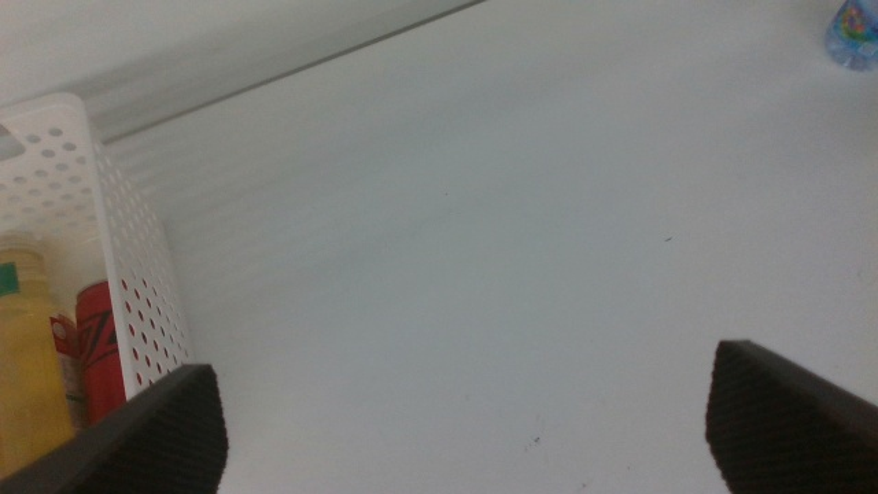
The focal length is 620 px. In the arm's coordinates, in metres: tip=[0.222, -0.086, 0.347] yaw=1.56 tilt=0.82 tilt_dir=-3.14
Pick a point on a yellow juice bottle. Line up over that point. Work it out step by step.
Yellow juice bottle: at (28, 371)
Where the gripper would land: below the picture
Offset right in the picture ≈ -0.283 m
Offset up in the picture ≈ 0.087 m
Picture right, in the arm's axes = (cos(yaw), sin(yaw)) = (cos(1.56), sin(1.56)) = (0.011, 1.000)
Picture up, in the arm's axes = (-sin(yaw), cos(yaw)) = (-1.000, 0.011)
Move = offset right * picture right + offset up * picture up = -0.283 * (0.011, 1.000) + 0.087 * (-1.000, 0.011) = (-0.090, -0.282) m
Goal = tip + move = (0.222, -0.086) + (-0.090, -0.282) = (0.132, -0.368) m
Distance to move = sqrt((-0.090)^2 + (-0.282)^2) = 0.296 m
Lined up to begin with (within 0.02 m)? 0.296 >= 0.02, so no
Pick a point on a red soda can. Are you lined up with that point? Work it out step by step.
Red soda can: at (99, 350)
Where the gripper would land: below the picture
Offset right in the picture ≈ -0.237 m
Offset up in the picture ≈ 0.097 m
Picture right, in the arm's axes = (cos(yaw), sin(yaw)) = (cos(1.56), sin(1.56)) = (0.011, 1.000)
Picture up, in the arm's axes = (-sin(yaw), cos(yaw)) = (-1.000, 0.011)
Move = offset right * picture right + offset up * picture up = -0.237 * (0.011, 1.000) + 0.097 * (-1.000, 0.011) = (-0.100, -0.236) m
Goal = tip + move = (0.222, -0.086) + (-0.100, -0.236) = (0.122, -0.322) m
Distance to move = sqrt((-0.100)^2 + (-0.236)^2) = 0.256 m
Lined up (within 0.02 m)? 0.256 >= 0.02, so no
